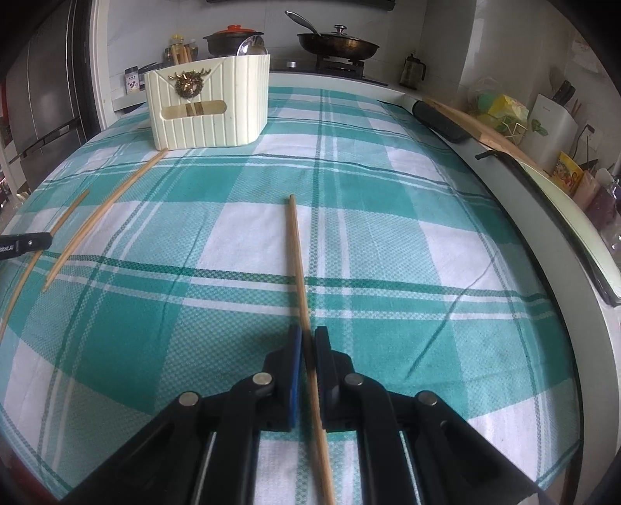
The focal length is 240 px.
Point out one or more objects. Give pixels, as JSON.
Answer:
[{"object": "pot", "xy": [232, 39]}, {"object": "pan", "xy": [337, 46]}]

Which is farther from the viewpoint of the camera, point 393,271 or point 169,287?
point 393,271

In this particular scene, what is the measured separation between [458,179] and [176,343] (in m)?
0.393

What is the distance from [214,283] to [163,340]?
49mm

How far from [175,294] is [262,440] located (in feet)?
0.332

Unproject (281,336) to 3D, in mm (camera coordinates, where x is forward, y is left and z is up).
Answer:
(128, 14, -38)

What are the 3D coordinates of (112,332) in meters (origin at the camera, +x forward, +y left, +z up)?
(0.112, 0.125, -0.041)

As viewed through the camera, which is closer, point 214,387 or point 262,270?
point 214,387

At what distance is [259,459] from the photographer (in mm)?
84

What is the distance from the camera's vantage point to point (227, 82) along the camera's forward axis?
0.201 m

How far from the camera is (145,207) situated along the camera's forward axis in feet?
0.615

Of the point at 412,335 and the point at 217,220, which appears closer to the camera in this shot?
the point at 412,335

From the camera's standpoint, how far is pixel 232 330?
0.416 ft

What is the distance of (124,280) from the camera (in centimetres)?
13.6

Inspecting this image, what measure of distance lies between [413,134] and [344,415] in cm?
49.9

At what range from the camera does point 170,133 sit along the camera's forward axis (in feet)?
0.812

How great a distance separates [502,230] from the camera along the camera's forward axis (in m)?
0.221

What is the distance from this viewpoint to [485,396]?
0.105 meters
